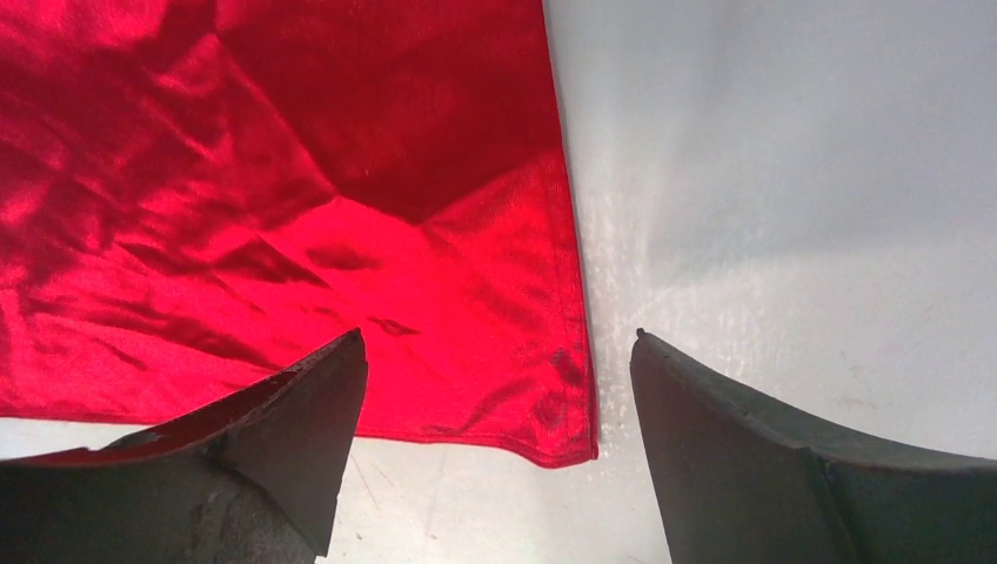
Along where the gripper points, the separation between its tips and the red cloth seen at <285, 176> is five centimetres.
Measured left/right from the fingertips, the red cloth seen at <285, 176> sits seven centimetres left.
